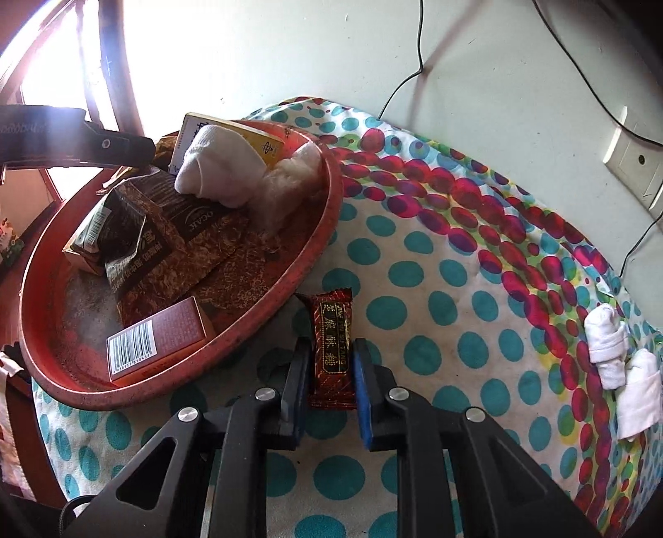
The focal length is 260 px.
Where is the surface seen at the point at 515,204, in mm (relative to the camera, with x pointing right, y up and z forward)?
(216, 90, 230)

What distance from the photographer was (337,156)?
26.5 cm

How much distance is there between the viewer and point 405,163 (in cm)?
25.6

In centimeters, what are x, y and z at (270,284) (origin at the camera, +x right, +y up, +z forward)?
(-3.8, -0.2, 15.8)

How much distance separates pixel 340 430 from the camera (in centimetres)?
11.2

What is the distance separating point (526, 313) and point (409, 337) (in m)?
0.108

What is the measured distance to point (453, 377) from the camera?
12.8 centimetres

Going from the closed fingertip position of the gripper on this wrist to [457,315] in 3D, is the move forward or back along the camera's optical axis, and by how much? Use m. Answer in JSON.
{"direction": "forward", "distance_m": 0.023}

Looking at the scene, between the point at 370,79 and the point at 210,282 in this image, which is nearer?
the point at 210,282

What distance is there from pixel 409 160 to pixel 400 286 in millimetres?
170

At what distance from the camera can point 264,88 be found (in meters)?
0.389

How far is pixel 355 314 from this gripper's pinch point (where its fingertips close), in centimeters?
3.1

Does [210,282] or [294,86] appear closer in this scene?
[210,282]

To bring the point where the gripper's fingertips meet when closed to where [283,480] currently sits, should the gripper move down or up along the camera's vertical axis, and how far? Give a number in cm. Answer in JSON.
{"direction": "down", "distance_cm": 6.0}

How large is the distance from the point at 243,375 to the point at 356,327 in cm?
6.9

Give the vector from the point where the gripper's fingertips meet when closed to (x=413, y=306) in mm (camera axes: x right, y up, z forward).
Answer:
(51, 21, 26)

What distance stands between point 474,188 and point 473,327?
15.0 cm

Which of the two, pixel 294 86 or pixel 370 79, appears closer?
pixel 370 79

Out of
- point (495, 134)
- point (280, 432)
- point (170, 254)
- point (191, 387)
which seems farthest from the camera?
point (495, 134)

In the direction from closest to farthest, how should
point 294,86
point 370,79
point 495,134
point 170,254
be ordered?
point 170,254 → point 495,134 → point 370,79 → point 294,86

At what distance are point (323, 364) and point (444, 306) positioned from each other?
97mm

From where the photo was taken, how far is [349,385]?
0.320 ft

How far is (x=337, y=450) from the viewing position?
10.5 centimetres

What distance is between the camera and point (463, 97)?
0.692 ft

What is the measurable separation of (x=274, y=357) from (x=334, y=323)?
4.2 cm

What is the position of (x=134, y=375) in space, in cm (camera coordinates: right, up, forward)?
(-9.5, -4.6, 9.0)

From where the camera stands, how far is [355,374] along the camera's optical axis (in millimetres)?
95
